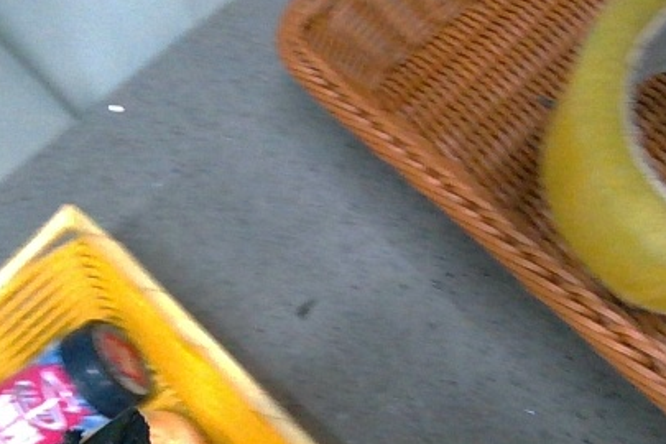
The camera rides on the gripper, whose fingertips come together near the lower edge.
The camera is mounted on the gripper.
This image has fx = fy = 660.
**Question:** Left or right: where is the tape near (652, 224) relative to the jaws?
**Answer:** right

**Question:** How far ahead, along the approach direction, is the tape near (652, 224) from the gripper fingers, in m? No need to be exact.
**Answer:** 0.11 metres

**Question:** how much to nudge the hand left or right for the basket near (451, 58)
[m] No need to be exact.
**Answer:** right 0.04 metres

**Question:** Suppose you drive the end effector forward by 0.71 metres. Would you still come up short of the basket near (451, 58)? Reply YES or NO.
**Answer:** NO

